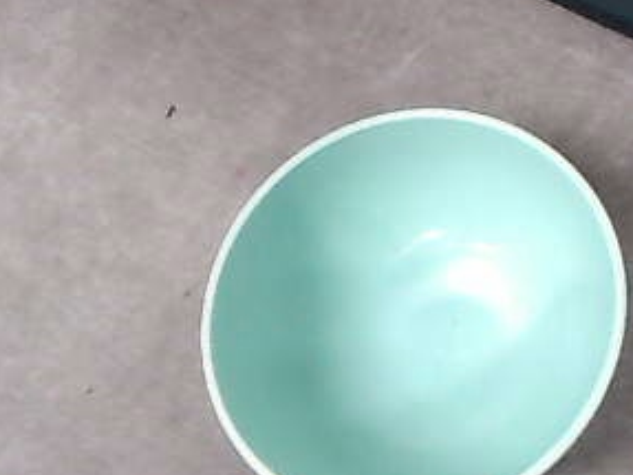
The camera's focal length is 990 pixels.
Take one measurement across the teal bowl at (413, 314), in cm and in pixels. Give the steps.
Real size ≈ 12.4 cm
Edges: (201, 319), (623, 319)
Apparent size = 623 - 201 = 422 px
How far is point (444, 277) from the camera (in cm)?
32.9
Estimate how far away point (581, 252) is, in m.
0.291
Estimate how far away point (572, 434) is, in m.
0.257
